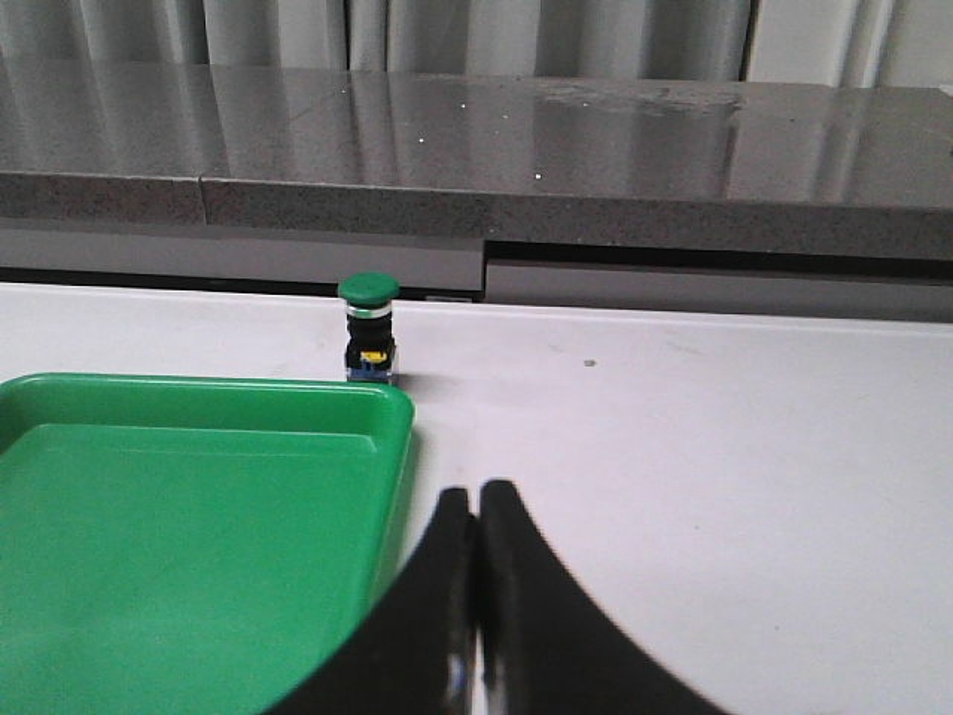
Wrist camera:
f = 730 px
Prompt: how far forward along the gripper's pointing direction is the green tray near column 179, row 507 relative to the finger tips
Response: 23.1 cm ahead.

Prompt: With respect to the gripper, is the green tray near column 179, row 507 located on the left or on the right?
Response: left

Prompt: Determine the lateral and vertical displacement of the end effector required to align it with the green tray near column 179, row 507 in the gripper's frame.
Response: It's 15.7 cm to the left and 14.6 cm down.

